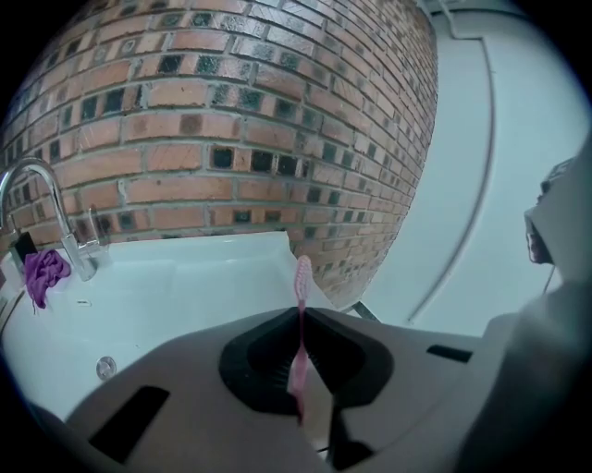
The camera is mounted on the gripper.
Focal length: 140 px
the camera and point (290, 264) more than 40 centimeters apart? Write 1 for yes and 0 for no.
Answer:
0
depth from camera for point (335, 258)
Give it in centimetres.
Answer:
The depth is 60.6 centimeters.
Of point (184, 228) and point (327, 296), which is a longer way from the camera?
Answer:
Point (327, 296) is further.
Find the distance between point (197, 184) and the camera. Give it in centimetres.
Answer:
Approximately 23.6 centimeters.
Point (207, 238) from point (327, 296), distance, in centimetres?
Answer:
Somewhere around 69.7 centimeters.
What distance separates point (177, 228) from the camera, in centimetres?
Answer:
25.2 centimeters or so.
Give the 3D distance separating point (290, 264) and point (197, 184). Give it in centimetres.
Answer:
approx 26.8 centimeters
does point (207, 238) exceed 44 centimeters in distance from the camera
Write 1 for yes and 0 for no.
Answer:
0
